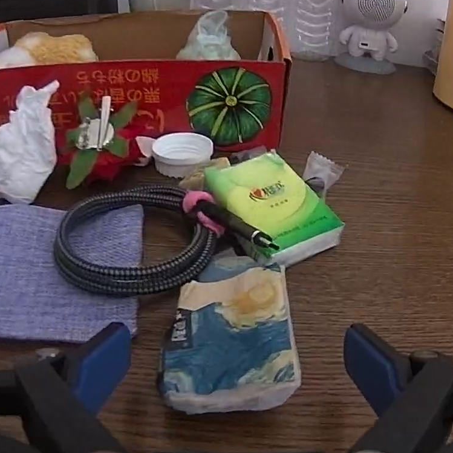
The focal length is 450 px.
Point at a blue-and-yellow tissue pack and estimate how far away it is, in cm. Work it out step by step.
Location: (230, 348)
Edge pixels: (168, 336), (293, 330)
Size in the image = √((293 - 168)² + (336 - 330)²) = 125 px
Actual size ≈ 4.6 cm
Distance = focal length × actual size / size in the image = 450 × 4.6 / 125 = 16.6 cm
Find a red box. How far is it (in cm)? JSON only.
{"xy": [142, 103], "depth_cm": 30.1}
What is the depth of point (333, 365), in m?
0.18
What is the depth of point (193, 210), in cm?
22.7
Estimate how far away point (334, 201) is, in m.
0.28
